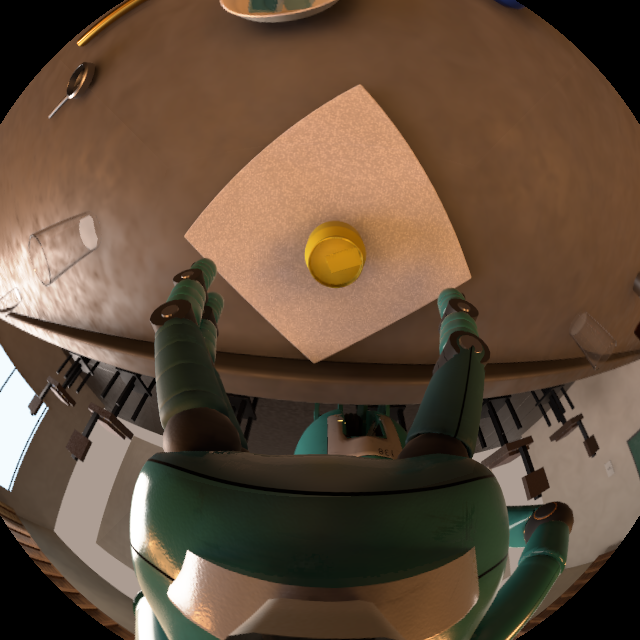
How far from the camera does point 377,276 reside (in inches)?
8.41

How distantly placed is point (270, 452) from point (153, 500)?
139.83 inches

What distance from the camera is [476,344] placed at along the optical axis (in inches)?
2.96

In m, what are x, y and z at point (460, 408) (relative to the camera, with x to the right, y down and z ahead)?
(0.040, 0.025, 0.053)

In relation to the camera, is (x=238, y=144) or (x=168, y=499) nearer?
(x=168, y=499)

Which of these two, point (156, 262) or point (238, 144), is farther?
point (156, 262)

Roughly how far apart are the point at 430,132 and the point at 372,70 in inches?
3.02

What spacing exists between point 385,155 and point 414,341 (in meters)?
0.218

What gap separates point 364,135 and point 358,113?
21 mm

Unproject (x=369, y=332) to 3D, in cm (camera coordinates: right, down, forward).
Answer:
(5.7, 1.4, 25.6)

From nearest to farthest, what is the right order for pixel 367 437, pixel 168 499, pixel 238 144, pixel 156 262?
pixel 168 499 < pixel 238 144 < pixel 156 262 < pixel 367 437

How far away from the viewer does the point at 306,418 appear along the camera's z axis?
7.117ft

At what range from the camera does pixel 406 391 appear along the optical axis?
0.282 m

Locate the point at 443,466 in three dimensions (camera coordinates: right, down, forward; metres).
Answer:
(0.024, 0.029, 0.033)

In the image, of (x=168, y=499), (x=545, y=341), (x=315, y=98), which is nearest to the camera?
(x=168, y=499)

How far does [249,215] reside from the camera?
7.19 inches

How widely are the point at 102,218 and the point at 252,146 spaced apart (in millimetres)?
232

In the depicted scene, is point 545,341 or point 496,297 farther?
point 545,341

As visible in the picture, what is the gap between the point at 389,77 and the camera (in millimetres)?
105

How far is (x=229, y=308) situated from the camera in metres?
0.257

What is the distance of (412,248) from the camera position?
0.635ft

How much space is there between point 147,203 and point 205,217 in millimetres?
89

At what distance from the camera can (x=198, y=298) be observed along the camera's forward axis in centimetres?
8.7
